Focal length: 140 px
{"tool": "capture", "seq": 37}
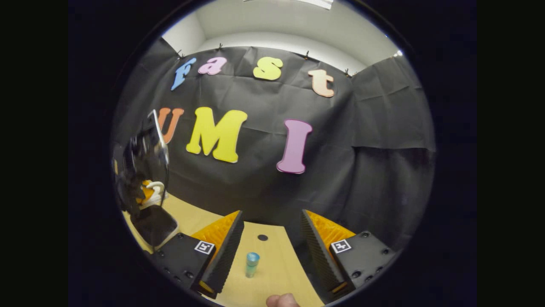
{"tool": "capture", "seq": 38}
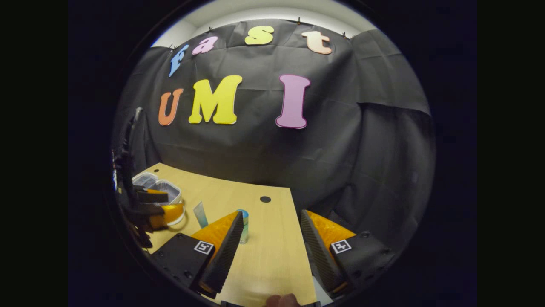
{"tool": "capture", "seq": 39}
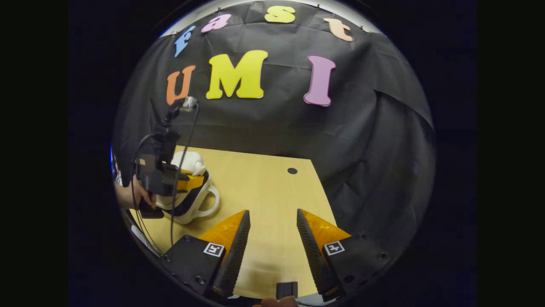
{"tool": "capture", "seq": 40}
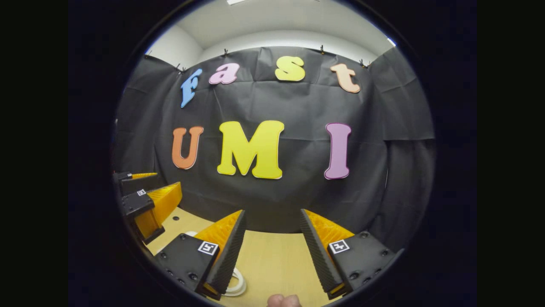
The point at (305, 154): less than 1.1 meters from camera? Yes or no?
Yes
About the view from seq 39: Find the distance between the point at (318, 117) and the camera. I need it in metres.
The camera is 0.727 meters from the point at (318, 117).
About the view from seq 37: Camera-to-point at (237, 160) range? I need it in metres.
Close to 0.747 meters.
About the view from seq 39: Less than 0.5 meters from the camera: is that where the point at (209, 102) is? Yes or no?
No
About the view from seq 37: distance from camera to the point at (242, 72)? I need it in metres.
That's 0.717 meters.
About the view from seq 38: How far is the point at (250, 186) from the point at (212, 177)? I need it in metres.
Around 0.258 meters, point to point.
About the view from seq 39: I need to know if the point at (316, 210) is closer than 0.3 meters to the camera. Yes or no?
No
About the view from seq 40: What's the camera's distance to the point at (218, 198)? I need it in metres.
Looks like 0.752 meters.
